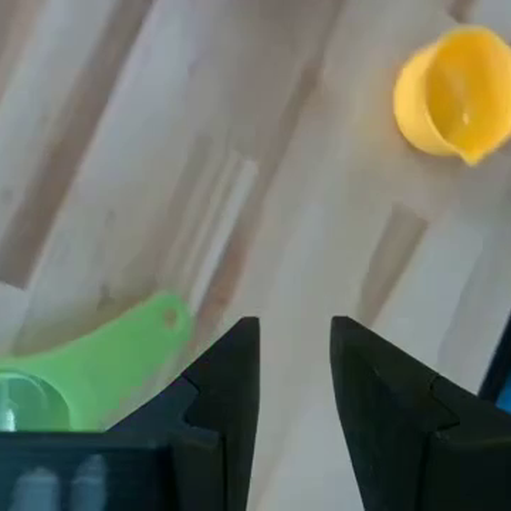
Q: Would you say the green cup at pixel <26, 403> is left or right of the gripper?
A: left
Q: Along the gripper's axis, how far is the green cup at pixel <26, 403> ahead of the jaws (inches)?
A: 3.8 inches
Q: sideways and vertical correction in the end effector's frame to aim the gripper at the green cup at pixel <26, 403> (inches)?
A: left by 5.1 inches / down by 3.7 inches
